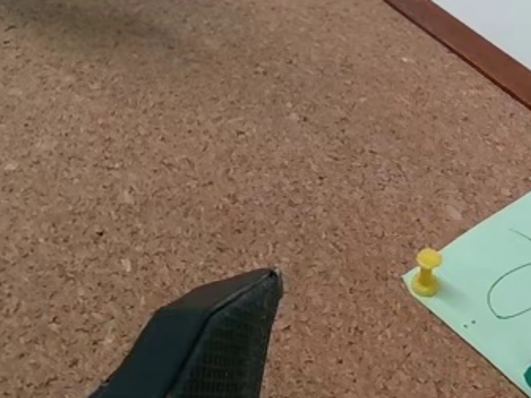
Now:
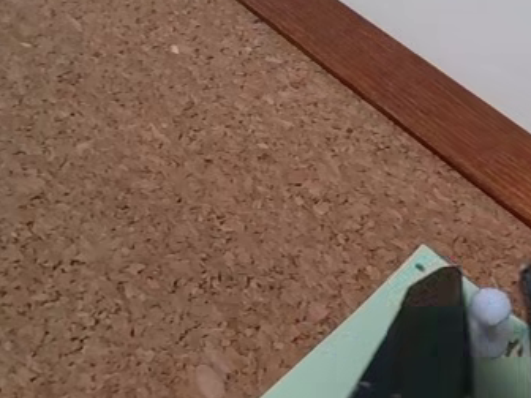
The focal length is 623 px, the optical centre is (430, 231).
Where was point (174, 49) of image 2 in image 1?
[404, 59]
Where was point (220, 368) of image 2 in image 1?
[458, 208]
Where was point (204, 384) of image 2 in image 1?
[451, 213]
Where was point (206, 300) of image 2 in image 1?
[445, 178]
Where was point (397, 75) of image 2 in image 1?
out of view
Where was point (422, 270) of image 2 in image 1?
out of view
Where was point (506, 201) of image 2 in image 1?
out of view
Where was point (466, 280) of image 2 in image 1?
out of view
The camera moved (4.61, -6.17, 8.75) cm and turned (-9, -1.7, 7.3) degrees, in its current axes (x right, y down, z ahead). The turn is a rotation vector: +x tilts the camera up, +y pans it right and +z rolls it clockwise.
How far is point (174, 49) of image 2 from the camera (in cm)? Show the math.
Match in image 1: (404, 59)
Lens distortion: small
With the camera's turn undone = (404, 59) rotated by (9, 1.7, -7.3) degrees = (392, -48)
Parallax in x = 392 − 174 = 218 px
Pixels from centre = 392 − 430 = -38 px
Depth = (focal length × move right − pixels from centre × move ahead) / parallax = (623 × 4.61 − (-38) × 8.75) / 218 = (2872.03 − (-332.5)) / 218 = 3204.53 / 218 = 14.7 cm
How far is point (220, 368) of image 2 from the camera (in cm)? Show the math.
Match in image 1: (458, 208)
Lens distortion: small
With the camera's turn undone = (458, 208) rotated by (9, 1.7, -7.3) degrees = (468, 104)
Parallax in y = 104 − 368 = -264 px
Pixels from centre = 104 − 231 = -127 px
Depth = (focal length × move down − pixels from centre × move ahead) / parallax = (623 × (-6.17) − (-127) × 8.75) / (-264) = (-3843.91 − (-1111.25)) / (-264) = -2732.66 / (-264) = 10.4 cm
